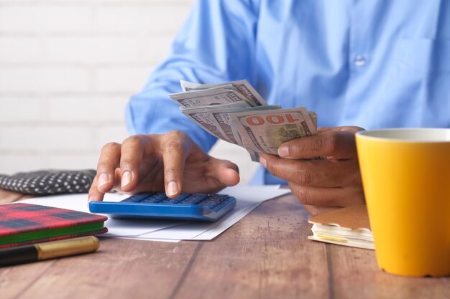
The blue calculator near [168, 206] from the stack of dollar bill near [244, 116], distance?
11.2 cm
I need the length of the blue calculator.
13.9 cm
